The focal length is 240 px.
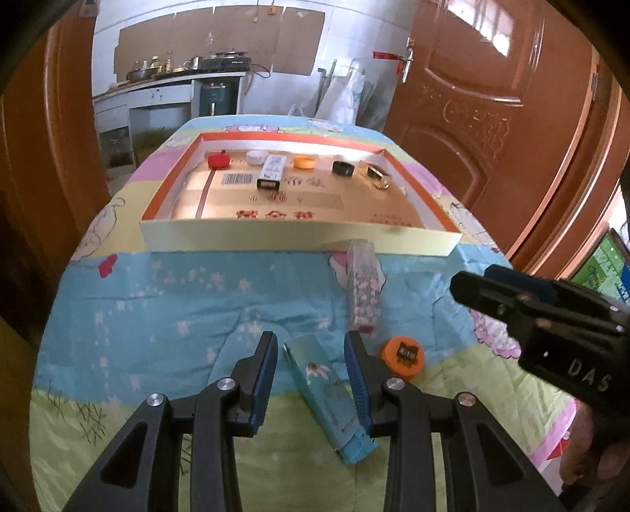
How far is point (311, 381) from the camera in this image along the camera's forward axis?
0.405 ft

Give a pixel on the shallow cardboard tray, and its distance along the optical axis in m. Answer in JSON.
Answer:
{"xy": [299, 238], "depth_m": 0.189}

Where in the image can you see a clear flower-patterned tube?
[364,287]

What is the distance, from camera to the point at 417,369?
13.4 centimetres

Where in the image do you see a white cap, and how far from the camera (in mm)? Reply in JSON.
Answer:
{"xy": [256, 157], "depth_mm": 284}

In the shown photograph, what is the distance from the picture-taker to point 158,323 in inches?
5.26

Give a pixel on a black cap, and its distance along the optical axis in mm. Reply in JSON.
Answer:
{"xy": [342, 169], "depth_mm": 299}

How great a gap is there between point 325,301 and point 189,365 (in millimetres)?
102

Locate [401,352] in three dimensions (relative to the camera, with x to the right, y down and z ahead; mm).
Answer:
(56, 49, 141)

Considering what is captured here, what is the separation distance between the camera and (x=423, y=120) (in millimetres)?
709

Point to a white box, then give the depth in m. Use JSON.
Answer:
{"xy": [272, 171], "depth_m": 0.252}

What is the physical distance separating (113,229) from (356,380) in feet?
0.805

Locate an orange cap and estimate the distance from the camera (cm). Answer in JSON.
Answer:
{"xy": [403, 356], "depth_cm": 13.9}

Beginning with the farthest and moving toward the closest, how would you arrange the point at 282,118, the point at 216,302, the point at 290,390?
the point at 282,118
the point at 216,302
the point at 290,390

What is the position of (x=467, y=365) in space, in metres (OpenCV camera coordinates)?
(0.122, 0.071, 0.153)

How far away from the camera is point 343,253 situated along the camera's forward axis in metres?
0.210

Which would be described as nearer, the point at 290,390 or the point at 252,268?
the point at 290,390

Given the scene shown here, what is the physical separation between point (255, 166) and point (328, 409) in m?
0.285

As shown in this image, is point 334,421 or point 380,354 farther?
point 380,354

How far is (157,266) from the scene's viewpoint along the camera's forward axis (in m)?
0.163

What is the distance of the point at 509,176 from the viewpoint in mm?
433

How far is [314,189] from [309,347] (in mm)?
187

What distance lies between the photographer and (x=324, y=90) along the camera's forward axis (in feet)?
5.176
